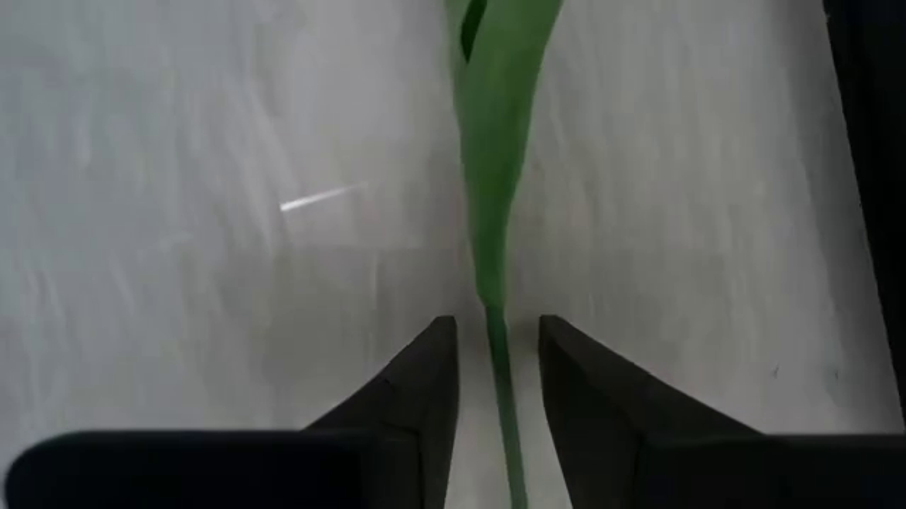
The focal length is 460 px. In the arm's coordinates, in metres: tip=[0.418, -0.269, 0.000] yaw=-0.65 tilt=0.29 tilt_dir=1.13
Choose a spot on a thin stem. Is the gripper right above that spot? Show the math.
Thin stem: at (499, 382)
Going straight down, the gripper lands at: (502, 335)
Error right in the picture ~ -0.001 m
Error up in the picture ~ -0.012 m
Picture right, in the arm's axes = (cos(yaw), sin(yaw)) = (cos(-0.65), sin(-0.65)) = (0.796, -0.605)
Picture up, in the arm's axes = (-sin(yaw), cos(yaw)) = (0.605, 0.796)
Move = error right * picture right + error up * picture up = -0.001 * (0.796, -0.605) + (-0.012) * (0.605, 0.796) = (-0.008, -0.009) m
Target = tip + move = (0.418, -0.269) + (-0.008, -0.009) = (0.410, -0.278) m
Length of the move = sqrt((-0.008)**2 + (-0.009)**2) = 0.012 m
Lined up (within 0.02 m)? 0.012 < 0.02, so yes
